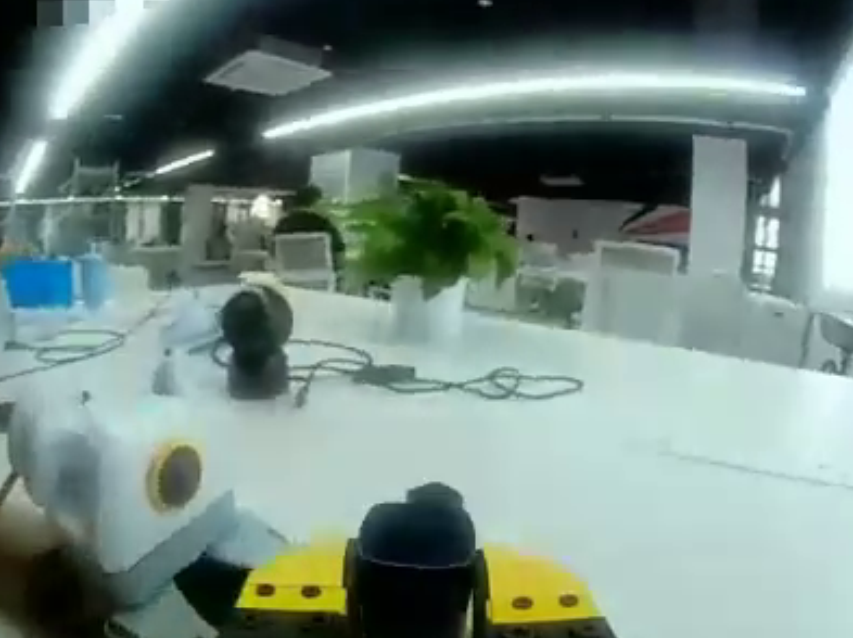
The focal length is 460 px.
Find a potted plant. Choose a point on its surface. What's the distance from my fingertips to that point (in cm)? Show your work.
Where the fingertips would meet: at (473, 515), depth ≈ 12.8 cm
Potted plant: at (422, 237), depth ≈ 84.2 cm
Forward = object depth - fingertip depth = 84.2 - 12.8 = 71.4 cm
Right of the fingertips ≈ -3.6 cm
Down from the fingertips ≈ -22.2 cm
Straight-line distance = √(forward² + right² + down²) = √(71.4² + (-3.6)² + (-22.2)²) = 74.9 cm
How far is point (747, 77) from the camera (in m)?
2.723
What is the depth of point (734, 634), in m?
0.184
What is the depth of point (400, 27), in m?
2.959
